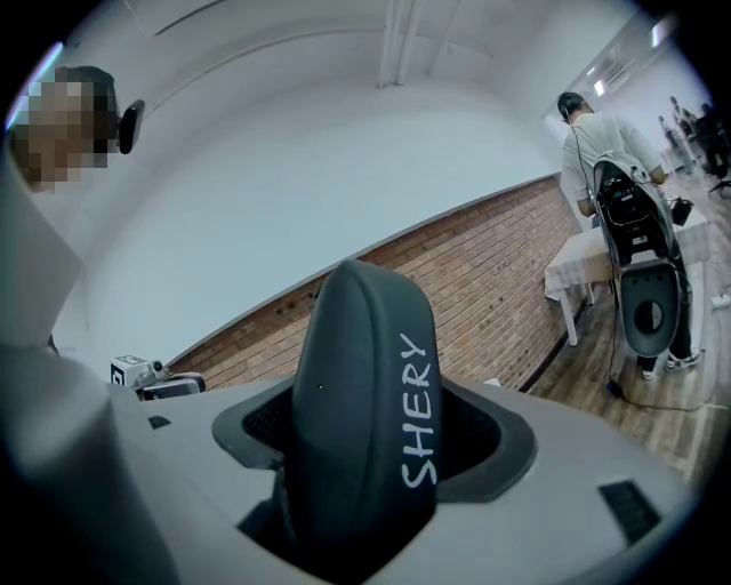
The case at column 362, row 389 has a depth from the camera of 6.4 cm.
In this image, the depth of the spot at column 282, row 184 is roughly 80.7 cm.
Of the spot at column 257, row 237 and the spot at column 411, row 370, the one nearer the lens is the spot at column 411, row 370.
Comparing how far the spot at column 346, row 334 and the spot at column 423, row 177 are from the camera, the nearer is the spot at column 346, row 334.
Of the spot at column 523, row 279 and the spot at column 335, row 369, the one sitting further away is the spot at column 523, row 279.
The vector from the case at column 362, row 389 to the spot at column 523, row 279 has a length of 150.8 cm.
